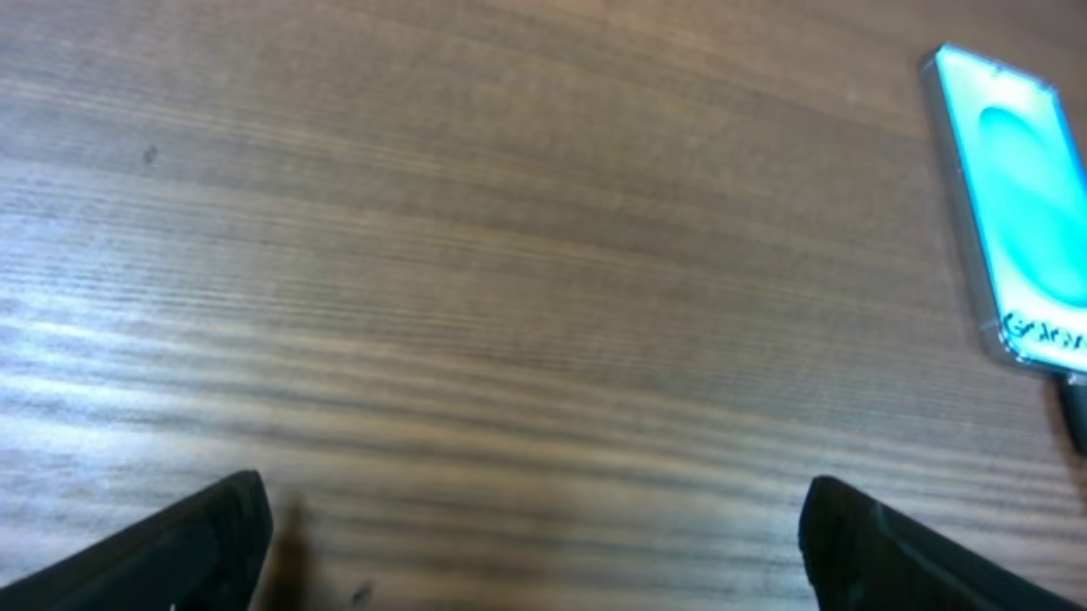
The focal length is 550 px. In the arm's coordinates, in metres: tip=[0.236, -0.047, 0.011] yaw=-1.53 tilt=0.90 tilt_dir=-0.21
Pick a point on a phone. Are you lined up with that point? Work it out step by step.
Phone: pixel (1013, 170)
Where the gripper would land if lowered straight down: (501, 509)
Offset right in the image ≈ 0.202 m
Offset up in the image ≈ 0.130 m
Image right, in the arm's axes = (cos(yaw), sin(yaw)) = (cos(-1.53), sin(-1.53)) = (0.041, -0.999)
Image up, in the arm's axes = (-sin(yaw), cos(yaw)) = (0.999, 0.041)
Move = offset right × image right + offset up × image up = 0.202 × (0.041, -0.999) + 0.130 × (0.999, 0.041) = (0.138, -0.196) m
Goal = tip + move = (0.236, -0.047) + (0.138, -0.196) = (0.374, -0.243) m
Length of the move = √(0.138² + (-0.196)²) = 0.240 m
Lined up (within 0.02 m)? 0.240 ≥ 0.02, so no
